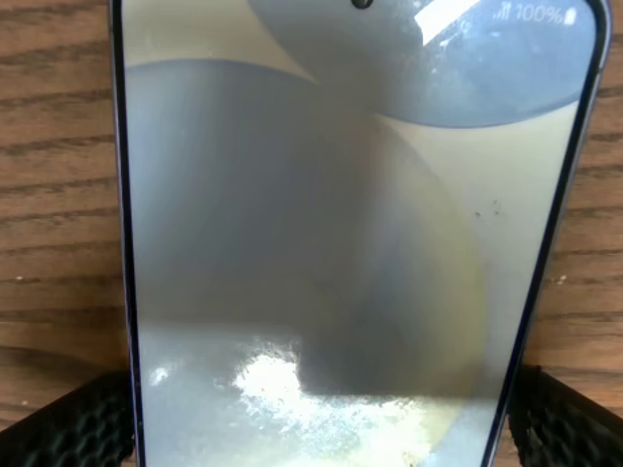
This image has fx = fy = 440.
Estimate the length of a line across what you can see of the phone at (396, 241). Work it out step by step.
Actual size: about 7.6 cm
Opposite edges: (124, 241), (551, 241)
Size in the image = 551 - 124 = 427 px
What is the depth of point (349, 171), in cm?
7.2
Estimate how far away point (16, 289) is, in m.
0.089
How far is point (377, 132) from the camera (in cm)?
7.0
